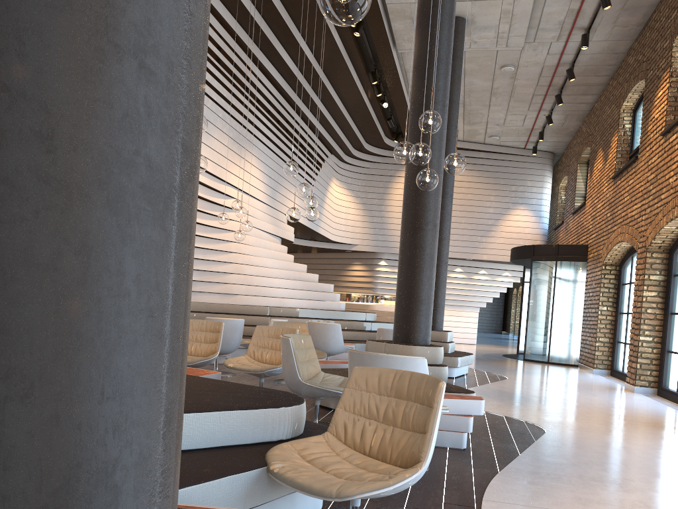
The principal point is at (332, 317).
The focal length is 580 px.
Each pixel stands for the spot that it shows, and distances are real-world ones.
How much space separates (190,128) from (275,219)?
11.6 m

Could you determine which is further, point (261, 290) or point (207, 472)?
point (261, 290)

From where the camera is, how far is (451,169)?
14.1 ft

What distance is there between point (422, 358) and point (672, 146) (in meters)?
6.76

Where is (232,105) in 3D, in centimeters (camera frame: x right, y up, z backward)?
(-163, 346, -952)

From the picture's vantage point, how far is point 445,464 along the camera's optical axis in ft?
13.3

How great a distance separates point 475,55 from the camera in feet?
38.0

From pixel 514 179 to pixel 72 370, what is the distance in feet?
61.7

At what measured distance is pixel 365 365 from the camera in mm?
3691

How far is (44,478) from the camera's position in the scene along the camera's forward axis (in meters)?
0.45

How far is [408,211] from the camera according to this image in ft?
18.6

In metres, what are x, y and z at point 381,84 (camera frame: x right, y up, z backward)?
(1.11, 5.28, -13.24)

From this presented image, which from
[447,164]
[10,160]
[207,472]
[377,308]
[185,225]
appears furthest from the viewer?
[377,308]

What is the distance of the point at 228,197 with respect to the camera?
9.71 m

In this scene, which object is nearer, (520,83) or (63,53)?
(63,53)

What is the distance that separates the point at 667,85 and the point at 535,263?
5.68 meters

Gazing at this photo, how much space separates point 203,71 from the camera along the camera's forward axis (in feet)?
1.95

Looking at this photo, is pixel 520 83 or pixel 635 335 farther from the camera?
pixel 520 83

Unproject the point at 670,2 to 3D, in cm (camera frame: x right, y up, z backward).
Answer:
(506, 471, -873)

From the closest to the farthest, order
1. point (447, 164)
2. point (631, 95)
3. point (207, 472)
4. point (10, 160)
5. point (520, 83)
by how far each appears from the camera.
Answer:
1. point (10, 160)
2. point (207, 472)
3. point (447, 164)
4. point (631, 95)
5. point (520, 83)

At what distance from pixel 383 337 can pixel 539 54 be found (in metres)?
7.15

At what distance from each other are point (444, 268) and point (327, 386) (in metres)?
5.93

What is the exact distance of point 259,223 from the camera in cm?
1100
